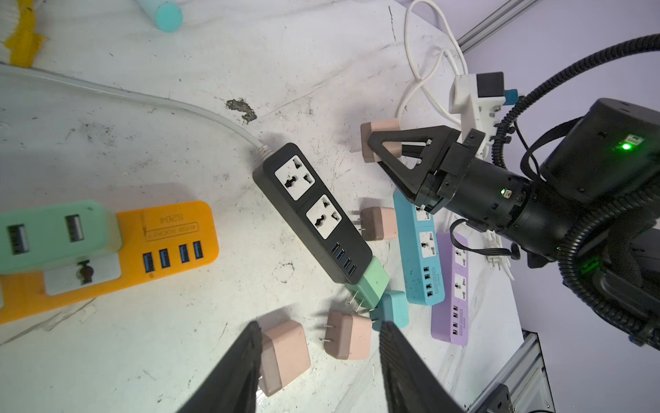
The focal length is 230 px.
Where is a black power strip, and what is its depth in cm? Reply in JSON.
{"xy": [292, 185], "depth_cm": 23.9}
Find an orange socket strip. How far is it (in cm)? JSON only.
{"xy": [175, 228], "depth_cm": 17.5}
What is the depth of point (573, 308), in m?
0.52
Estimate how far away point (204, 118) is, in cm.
23.0
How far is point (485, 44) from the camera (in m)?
0.62
